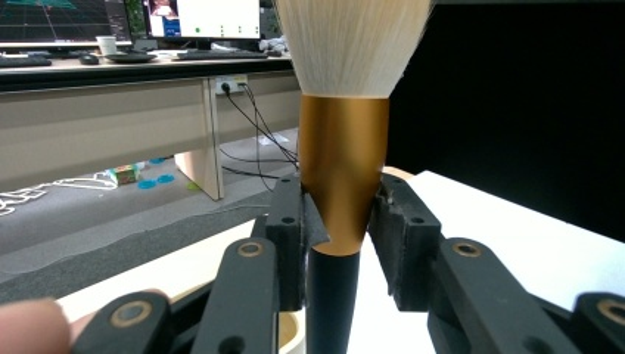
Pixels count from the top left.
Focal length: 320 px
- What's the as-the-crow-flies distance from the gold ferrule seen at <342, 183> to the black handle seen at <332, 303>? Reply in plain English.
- The gold ferrule seen at <342, 183> and the black handle seen at <332, 303> are 4.5 cm apart.
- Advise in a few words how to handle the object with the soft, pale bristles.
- Grip it firmly below the bristles.
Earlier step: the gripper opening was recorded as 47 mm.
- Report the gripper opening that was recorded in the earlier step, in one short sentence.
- The recorded gripper opening was 47 mm.
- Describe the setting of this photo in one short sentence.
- It is an indoor workspace with a white tabletop in front and a desk with monitors behind it.
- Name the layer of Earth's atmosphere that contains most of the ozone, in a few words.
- The stratosphere
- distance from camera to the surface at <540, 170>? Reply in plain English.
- The estimated depth of the surface at <540, 170> from the camera is 95.0 cm.
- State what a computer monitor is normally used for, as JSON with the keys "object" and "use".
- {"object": "computer monitor", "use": "displaying images and text from a computer"}
